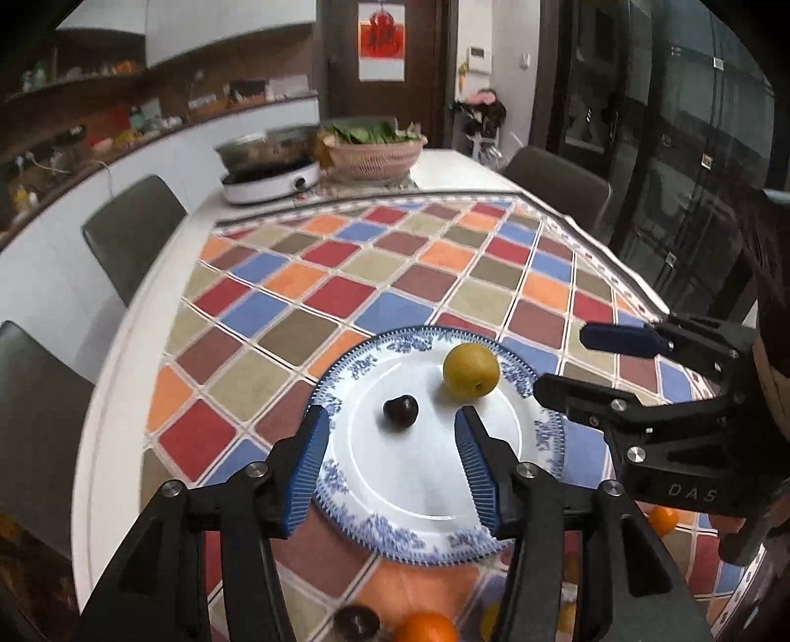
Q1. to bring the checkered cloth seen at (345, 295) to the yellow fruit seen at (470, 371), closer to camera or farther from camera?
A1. closer

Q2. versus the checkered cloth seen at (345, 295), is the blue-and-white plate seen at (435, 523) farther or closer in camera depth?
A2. closer

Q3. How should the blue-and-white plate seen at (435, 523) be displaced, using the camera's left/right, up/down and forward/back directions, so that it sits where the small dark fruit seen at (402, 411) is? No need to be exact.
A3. left: 22 mm; up: 72 mm; forward: 47 mm

